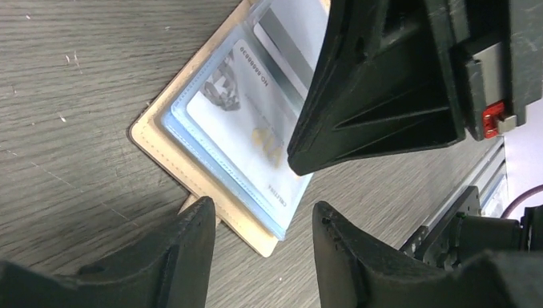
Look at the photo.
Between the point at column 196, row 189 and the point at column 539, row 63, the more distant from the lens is the point at column 196, row 189.
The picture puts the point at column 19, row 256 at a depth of 114 millimeters.
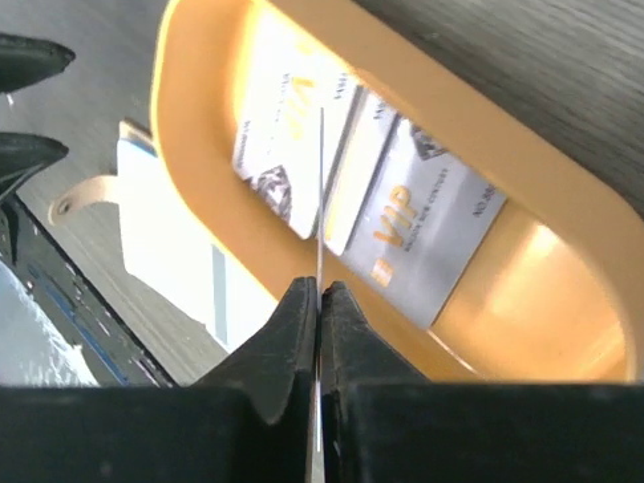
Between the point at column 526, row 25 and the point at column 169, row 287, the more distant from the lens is the point at column 169, row 287.
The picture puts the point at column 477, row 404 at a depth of 33 millimeters.
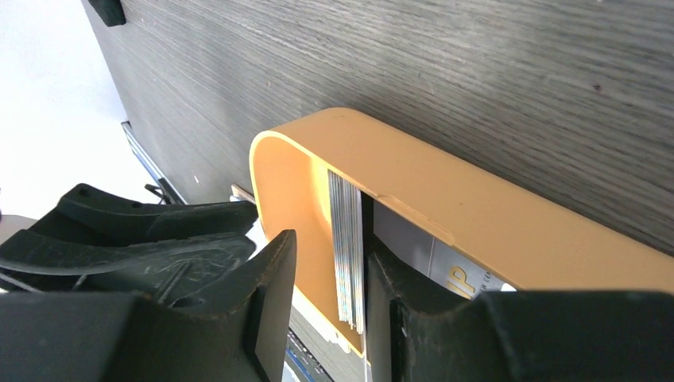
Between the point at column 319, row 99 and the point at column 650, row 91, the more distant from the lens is the point at column 319, row 99.
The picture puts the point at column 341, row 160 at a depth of 116 millimeters.
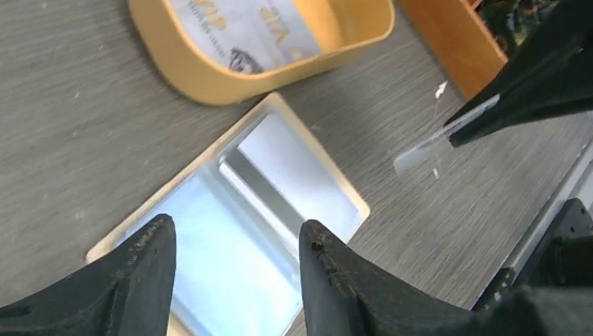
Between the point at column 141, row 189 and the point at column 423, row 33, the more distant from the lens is the point at column 423, row 33.
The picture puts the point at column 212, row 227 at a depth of 241 millimeters.
